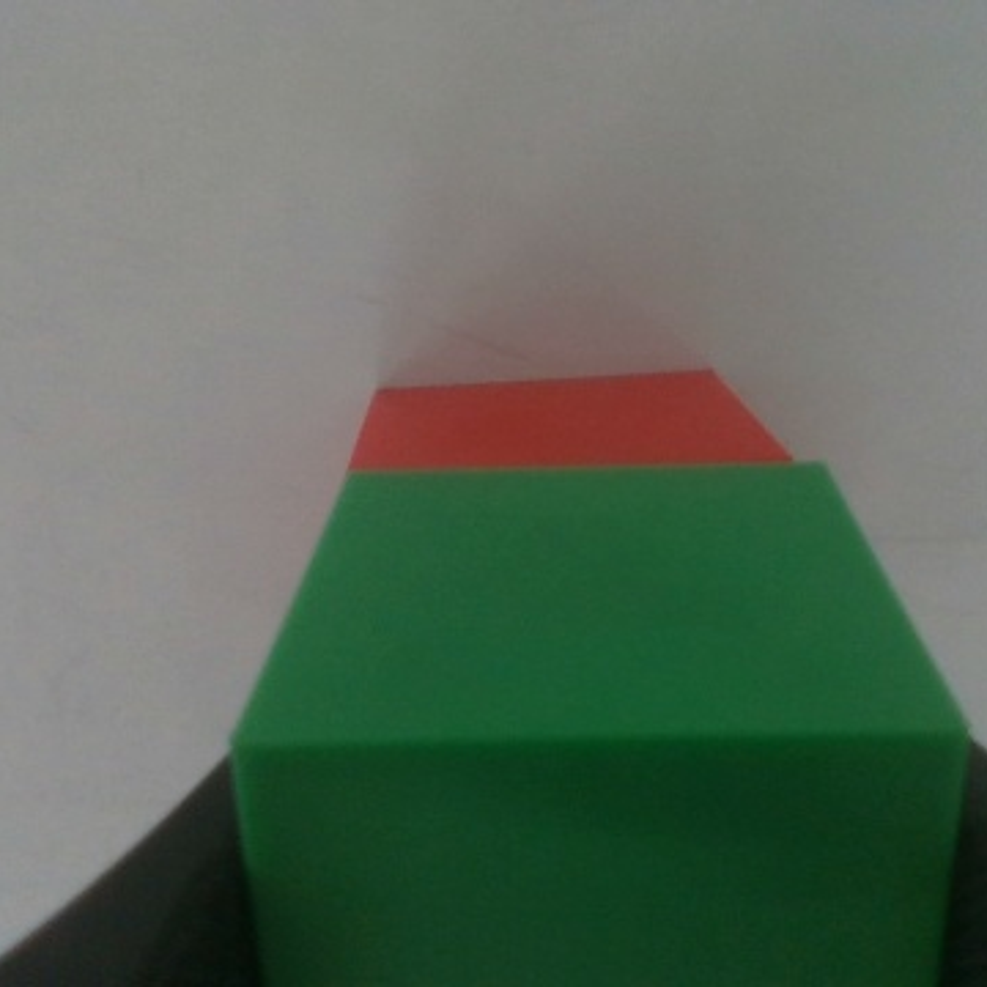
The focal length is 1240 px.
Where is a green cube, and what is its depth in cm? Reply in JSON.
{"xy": [599, 749], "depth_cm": 9.1}
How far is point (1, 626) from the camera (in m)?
0.181
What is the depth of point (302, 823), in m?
0.091
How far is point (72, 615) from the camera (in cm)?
18.2
